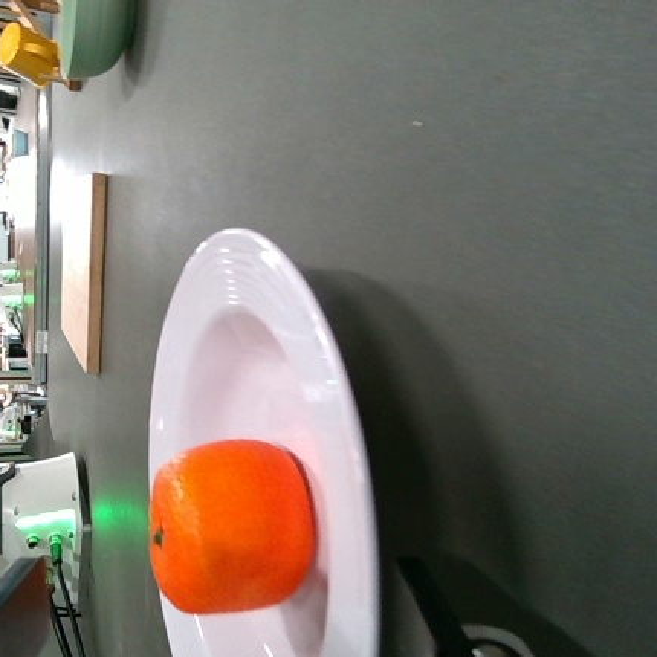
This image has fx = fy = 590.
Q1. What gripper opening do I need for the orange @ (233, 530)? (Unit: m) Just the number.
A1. 0.063

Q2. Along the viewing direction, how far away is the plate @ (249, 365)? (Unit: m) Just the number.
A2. 0.264

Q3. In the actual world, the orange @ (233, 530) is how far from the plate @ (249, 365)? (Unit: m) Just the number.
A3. 0.080

